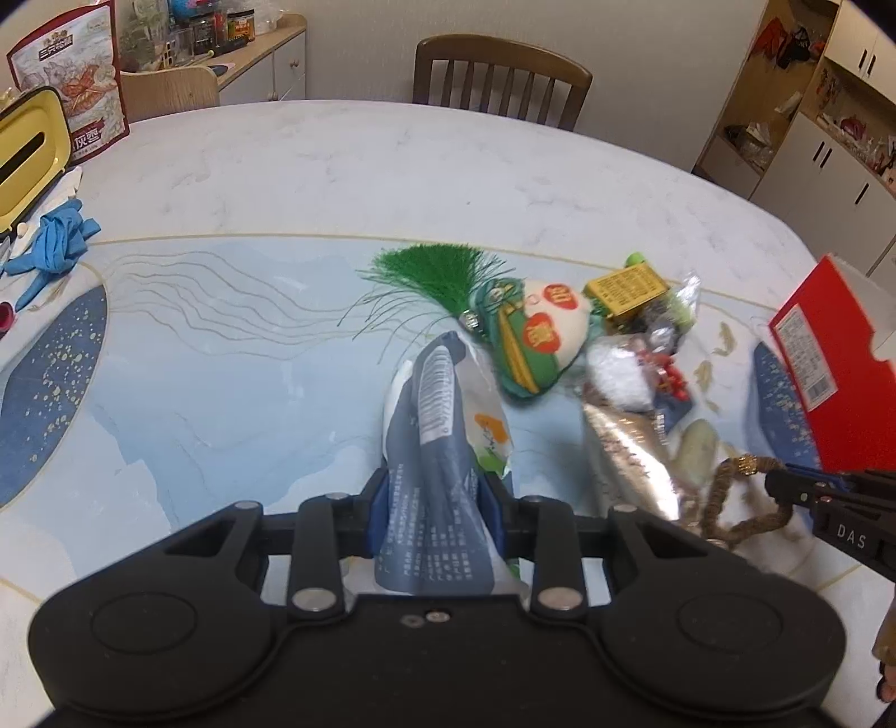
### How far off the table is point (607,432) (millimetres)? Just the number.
49

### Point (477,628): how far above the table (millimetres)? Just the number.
137

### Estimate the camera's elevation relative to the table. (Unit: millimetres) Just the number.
202

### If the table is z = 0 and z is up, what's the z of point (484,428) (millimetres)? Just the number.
71

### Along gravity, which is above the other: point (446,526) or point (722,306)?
point (446,526)

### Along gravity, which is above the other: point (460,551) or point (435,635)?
point (435,635)

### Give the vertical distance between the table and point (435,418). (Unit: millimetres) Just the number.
85

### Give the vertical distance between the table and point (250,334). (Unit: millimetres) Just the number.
0

